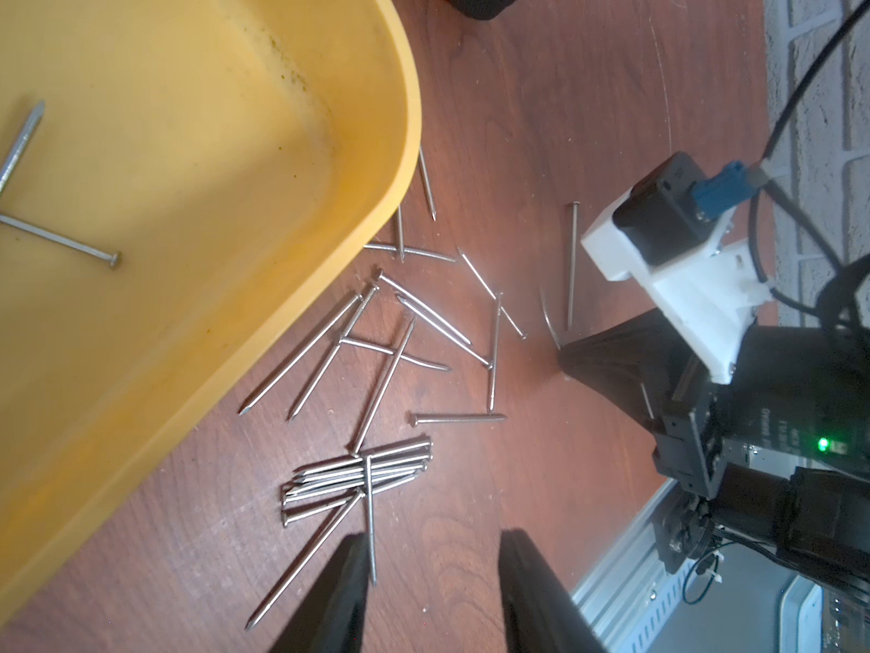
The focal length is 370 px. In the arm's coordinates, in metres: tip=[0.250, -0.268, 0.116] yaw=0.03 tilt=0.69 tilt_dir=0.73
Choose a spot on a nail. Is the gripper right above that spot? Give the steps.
Nail: at (273, 379)
Where the gripper would land: (326, 437)
Offset right in the image ≈ -0.024 m
Offset up in the image ≈ 0.030 m
Image right, in the arm's axes = (cos(yaw), sin(yaw)) = (cos(0.03), sin(0.03)) = (1.000, 0.030)
Image up, in the arm's axes = (-sin(yaw), cos(yaw)) = (-0.030, 1.000)
Move = offset right × image right + offset up × image up = -0.024 × (1.000, 0.030) + 0.030 × (-0.030, 1.000) = (-0.025, 0.029) m
New position = tip + move = (0.250, -0.268) + (-0.025, 0.029) = (0.225, -0.239) m
Distance to move = √((-0.025)² + 0.029²) = 0.038 m
Lined up (within 0.02 m)? 0.038 ≥ 0.02, so no
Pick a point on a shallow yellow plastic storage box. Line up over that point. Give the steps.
Shallow yellow plastic storage box: at (222, 151)
Where the gripper would land: (326, 437)
Offset right in the image ≈ -0.041 m
Offset up in the image ≈ 0.119 m
Image right, in the arm's axes = (cos(yaw), sin(yaw)) = (cos(0.03), sin(0.03)) = (1.000, 0.030)
Image up, in the arm's axes = (-sin(yaw), cos(yaw)) = (-0.030, 1.000)
Move = offset right × image right + offset up × image up = -0.041 × (1.000, 0.030) + 0.119 × (-0.030, 1.000) = (-0.045, 0.118) m
New position = tip + move = (0.250, -0.268) + (-0.045, 0.118) = (0.205, -0.150) m
Distance to move = √((-0.045)² + 0.118²) = 0.126 m
Already lined up (within 0.02 m)? 0.126 ≥ 0.02, so no
